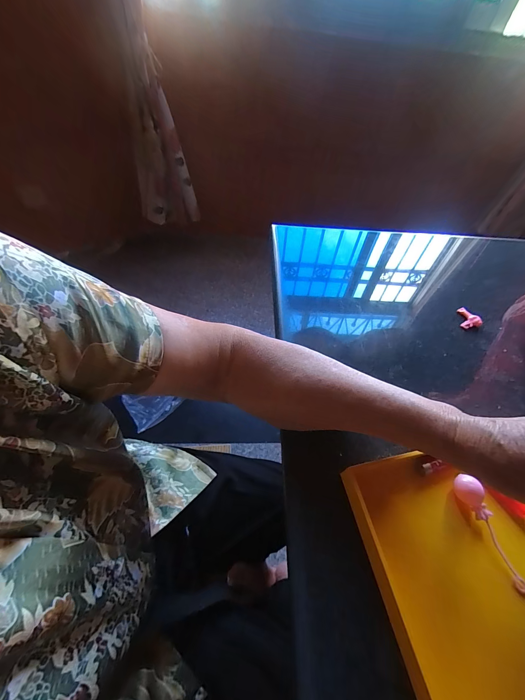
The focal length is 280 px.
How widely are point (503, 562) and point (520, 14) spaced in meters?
1.841

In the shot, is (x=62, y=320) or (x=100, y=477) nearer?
(x=62, y=320)

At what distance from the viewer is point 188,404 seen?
3.620 feet

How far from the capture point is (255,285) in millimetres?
1572

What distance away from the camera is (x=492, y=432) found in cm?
18.2

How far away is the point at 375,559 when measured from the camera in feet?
0.721

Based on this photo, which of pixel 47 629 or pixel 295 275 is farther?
pixel 295 275

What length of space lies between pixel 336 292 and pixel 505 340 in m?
2.284

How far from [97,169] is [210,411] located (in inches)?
61.13

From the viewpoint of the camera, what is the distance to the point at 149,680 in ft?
0.983

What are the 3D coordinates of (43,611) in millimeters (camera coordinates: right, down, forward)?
(-124, 149, 160)

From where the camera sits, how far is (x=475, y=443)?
18.3 cm

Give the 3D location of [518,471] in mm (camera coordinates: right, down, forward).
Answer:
(159, 76, 166)

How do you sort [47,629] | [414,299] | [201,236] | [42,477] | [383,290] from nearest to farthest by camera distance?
[47,629]
[42,477]
[201,236]
[414,299]
[383,290]

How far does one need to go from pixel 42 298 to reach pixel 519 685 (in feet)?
1.316

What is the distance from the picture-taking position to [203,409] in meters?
1.103

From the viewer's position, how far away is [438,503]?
0.243 meters

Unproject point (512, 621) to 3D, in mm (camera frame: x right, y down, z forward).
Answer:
(189, 206, 199)

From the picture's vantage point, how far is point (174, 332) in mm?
243

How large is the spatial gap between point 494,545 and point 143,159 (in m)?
1.790

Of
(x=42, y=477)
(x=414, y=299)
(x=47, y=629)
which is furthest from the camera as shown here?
(x=414, y=299)

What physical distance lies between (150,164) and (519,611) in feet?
5.890

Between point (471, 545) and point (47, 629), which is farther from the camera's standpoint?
point (471, 545)
